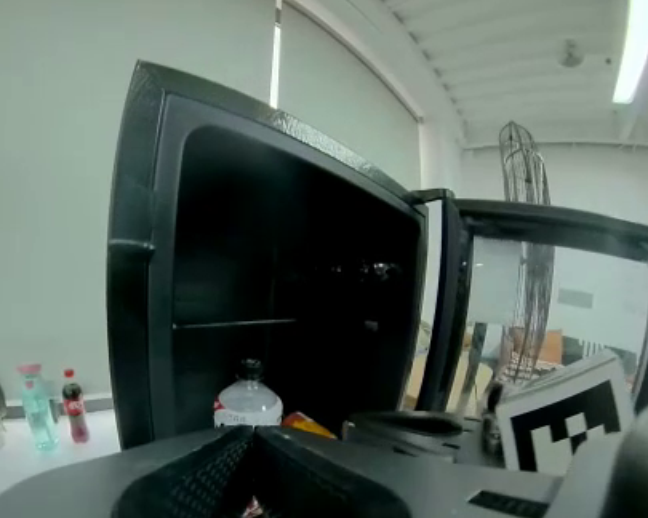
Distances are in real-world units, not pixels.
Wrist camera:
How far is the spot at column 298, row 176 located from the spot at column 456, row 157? Close to 316.5 cm.
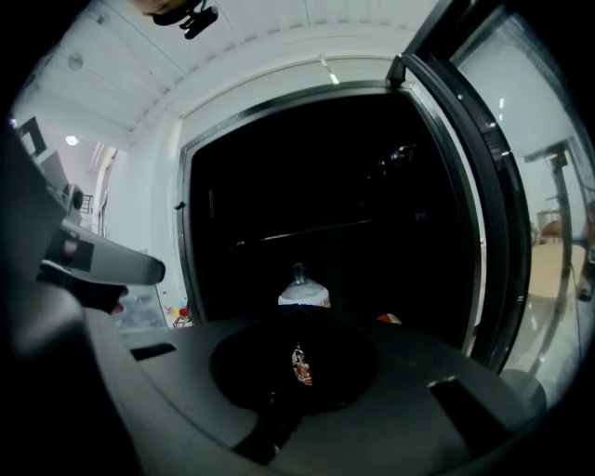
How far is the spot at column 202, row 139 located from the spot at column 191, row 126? Close to 179.1 cm.
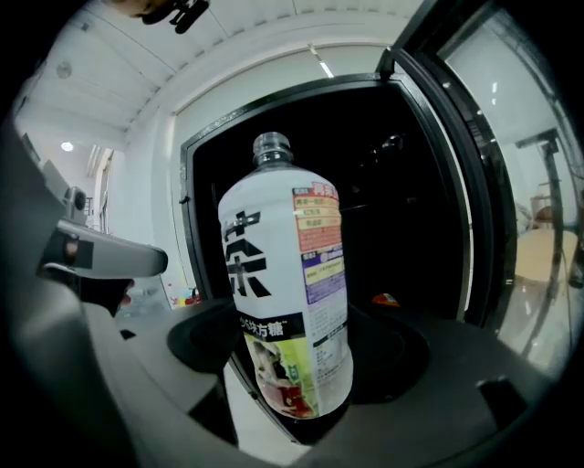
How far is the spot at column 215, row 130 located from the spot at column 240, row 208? Close to 20.1 cm.
